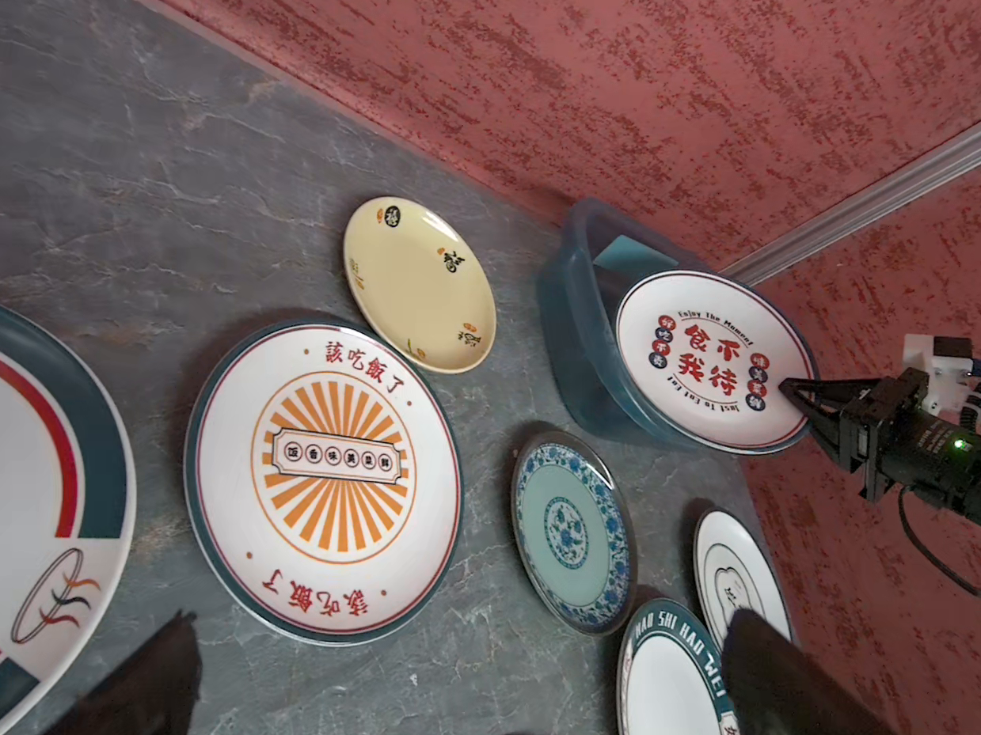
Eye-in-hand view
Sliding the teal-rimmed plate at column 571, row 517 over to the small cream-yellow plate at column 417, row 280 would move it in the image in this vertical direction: up.
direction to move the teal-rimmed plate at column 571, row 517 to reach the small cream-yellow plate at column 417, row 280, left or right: left
